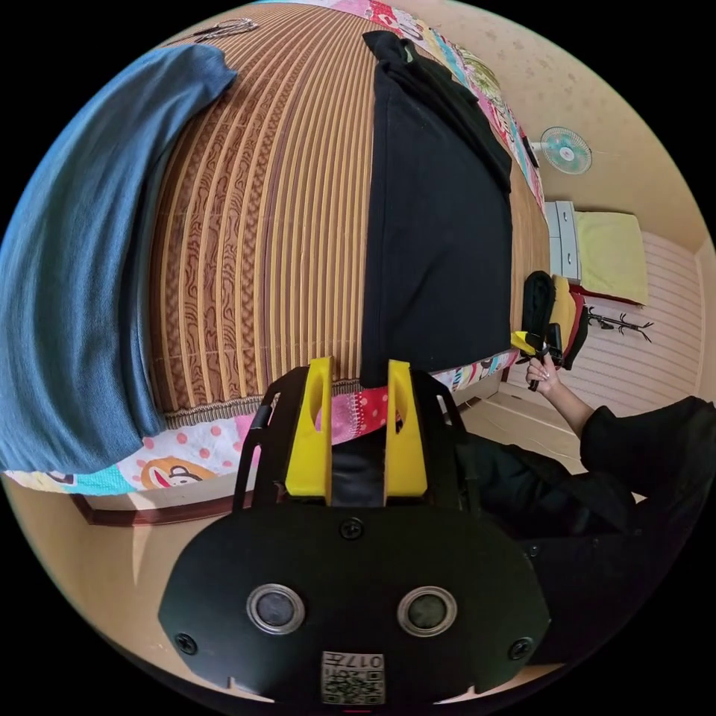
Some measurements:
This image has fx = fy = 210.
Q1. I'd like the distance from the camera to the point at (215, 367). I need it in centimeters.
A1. about 15.1 centimeters

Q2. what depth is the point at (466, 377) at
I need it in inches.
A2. about 16.3 inches

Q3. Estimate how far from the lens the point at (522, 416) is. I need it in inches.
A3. about 77.8 inches

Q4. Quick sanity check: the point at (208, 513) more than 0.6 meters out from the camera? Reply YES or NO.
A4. YES

